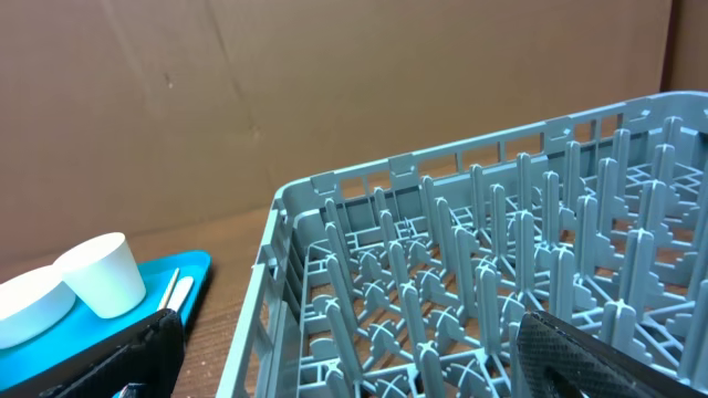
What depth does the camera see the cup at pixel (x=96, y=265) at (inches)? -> About 15.5 inches.
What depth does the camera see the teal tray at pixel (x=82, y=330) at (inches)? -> About 16.8 inches.
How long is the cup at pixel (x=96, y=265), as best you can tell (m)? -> About 0.102 meters.
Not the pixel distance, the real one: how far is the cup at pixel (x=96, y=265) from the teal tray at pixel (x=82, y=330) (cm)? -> About 10.0 centimeters.
